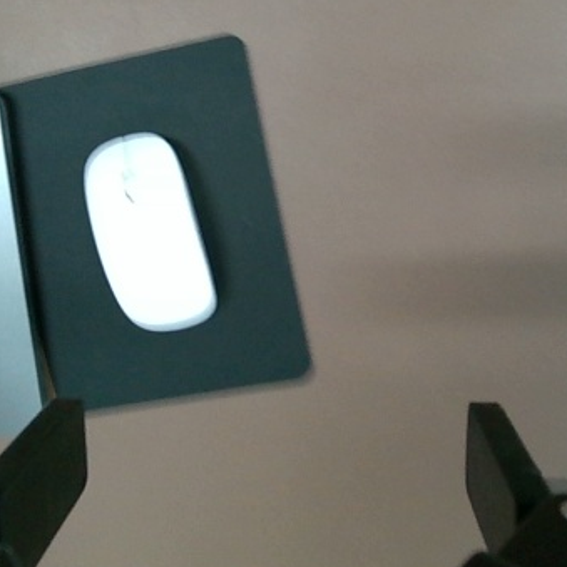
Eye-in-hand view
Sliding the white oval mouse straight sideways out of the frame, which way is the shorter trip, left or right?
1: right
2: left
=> 2
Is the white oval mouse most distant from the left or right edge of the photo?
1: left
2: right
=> 2
